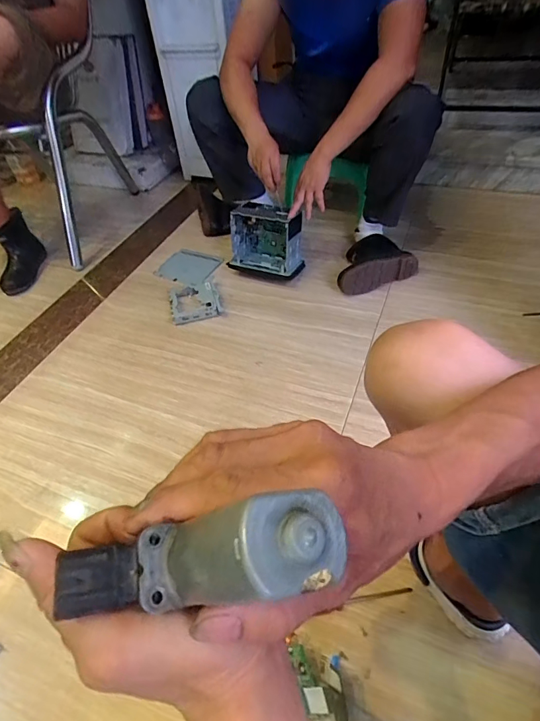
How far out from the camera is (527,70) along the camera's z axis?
4.004 ft

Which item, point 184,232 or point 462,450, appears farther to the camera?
point 184,232

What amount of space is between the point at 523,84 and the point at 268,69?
76.4 cm

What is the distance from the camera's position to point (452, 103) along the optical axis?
1.245 metres

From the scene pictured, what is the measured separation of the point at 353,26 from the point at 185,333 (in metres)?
0.709

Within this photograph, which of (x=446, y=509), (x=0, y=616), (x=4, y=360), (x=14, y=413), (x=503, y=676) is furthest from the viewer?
(x=4, y=360)

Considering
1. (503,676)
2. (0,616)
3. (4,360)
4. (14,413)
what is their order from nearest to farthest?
(503,676), (0,616), (14,413), (4,360)

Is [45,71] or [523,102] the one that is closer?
[45,71]

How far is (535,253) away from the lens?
114.0cm

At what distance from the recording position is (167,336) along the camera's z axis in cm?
107.2

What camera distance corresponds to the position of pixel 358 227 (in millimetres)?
1168

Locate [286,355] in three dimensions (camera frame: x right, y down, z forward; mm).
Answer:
(41, -12, 1006)

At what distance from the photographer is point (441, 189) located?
135.9cm

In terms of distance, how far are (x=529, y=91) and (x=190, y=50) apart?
970 millimetres

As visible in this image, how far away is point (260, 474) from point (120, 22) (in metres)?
1.702

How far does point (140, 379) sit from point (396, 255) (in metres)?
0.716

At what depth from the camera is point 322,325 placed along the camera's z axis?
106.6 cm

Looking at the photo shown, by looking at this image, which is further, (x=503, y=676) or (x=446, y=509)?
(x=503, y=676)

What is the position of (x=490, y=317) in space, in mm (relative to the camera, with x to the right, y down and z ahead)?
(542, -107, 1032)

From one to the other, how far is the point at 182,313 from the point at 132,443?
1.232 feet

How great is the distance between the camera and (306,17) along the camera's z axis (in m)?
0.808

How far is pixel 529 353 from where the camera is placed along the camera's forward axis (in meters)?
0.963

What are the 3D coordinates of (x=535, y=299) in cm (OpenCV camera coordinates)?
(66.1, -15.1, 104.5)
